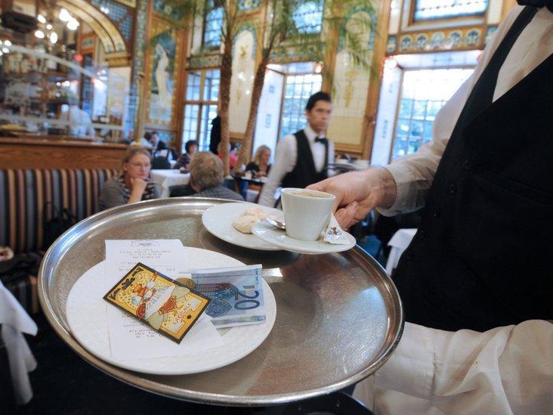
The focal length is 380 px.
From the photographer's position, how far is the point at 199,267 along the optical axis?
0.72 metres

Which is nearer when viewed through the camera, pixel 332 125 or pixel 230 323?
pixel 230 323

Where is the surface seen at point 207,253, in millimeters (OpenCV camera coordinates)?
(-143, 95, 777)

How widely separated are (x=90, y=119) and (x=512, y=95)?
4.44 metres

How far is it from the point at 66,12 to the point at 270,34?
4549mm

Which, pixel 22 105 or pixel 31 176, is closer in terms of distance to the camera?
pixel 31 176

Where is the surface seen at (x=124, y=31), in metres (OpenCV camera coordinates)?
(-3.08, -3.57, 7.62)

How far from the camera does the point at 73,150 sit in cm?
353

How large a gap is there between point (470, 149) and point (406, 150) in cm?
834

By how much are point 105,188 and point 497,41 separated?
303cm

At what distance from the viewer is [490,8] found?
6.98 meters

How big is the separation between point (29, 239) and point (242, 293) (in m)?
3.10

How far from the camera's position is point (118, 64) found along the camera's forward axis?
8.42 m

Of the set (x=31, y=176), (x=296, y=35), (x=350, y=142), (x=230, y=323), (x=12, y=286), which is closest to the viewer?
(x=230, y=323)

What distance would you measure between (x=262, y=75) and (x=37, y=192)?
4.38 meters

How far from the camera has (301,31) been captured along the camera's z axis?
689 centimetres

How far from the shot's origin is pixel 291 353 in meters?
0.55

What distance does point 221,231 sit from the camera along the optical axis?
88cm

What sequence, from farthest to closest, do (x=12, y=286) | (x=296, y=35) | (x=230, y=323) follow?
(x=296, y=35)
(x=12, y=286)
(x=230, y=323)

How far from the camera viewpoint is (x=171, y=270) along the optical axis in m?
0.70

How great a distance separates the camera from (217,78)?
11.7 m

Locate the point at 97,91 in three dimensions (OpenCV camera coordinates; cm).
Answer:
(-217, -142, 458)

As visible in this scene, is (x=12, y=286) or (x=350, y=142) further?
(x=350, y=142)
